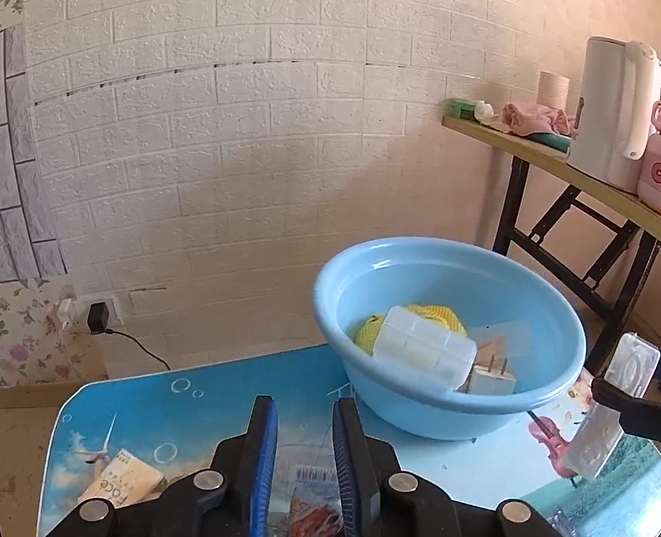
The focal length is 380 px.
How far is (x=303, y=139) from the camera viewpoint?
0.745m

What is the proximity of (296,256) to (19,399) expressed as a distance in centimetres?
97.1

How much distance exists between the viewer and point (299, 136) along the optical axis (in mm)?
740

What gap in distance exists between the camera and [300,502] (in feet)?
0.719

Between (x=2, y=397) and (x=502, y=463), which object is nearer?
(x=502, y=463)

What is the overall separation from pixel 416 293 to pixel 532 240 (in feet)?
1.722

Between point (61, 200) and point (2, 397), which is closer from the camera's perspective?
point (61, 200)

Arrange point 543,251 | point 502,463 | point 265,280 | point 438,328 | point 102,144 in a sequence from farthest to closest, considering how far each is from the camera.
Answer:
point 265,280
point 543,251
point 102,144
point 502,463
point 438,328

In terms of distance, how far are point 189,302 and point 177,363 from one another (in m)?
0.203

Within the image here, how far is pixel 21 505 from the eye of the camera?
22.54 inches

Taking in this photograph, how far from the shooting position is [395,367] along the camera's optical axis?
0.747 ft

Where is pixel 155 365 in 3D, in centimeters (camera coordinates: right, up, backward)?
(-47.2, -25.5, -91.5)

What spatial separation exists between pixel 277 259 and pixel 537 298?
24.19 inches

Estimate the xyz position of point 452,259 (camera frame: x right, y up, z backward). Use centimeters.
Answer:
(14.4, 1.3, -42.8)

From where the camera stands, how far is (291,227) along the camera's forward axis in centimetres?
83.5

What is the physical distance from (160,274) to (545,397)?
79.2 cm

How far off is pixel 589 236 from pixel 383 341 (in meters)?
0.951

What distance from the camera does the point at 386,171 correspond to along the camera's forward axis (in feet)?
2.725

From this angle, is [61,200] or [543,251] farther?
[543,251]

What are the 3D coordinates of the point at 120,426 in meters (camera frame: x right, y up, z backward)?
(-0.194, -0.143, -0.288)

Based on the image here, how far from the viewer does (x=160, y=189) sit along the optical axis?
0.710m

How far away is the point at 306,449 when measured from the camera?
0.246 meters

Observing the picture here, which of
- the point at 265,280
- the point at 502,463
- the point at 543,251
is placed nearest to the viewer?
the point at 502,463
